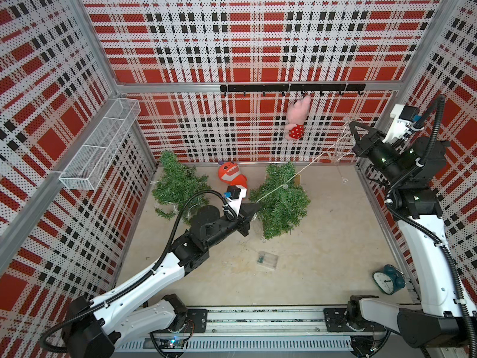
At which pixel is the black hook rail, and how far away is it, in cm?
(283, 89), 90.7 cm
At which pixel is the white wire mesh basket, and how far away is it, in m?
(121, 118), 0.816 m
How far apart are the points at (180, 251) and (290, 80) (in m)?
0.784
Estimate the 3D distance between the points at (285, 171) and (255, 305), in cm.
49.1
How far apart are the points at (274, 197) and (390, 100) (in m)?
0.715
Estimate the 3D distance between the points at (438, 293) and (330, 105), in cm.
84.3
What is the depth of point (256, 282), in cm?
83.2
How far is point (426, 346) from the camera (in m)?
0.398
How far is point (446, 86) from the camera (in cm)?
73.7
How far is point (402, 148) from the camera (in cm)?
94.8
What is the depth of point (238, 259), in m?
0.903
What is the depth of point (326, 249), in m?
0.913
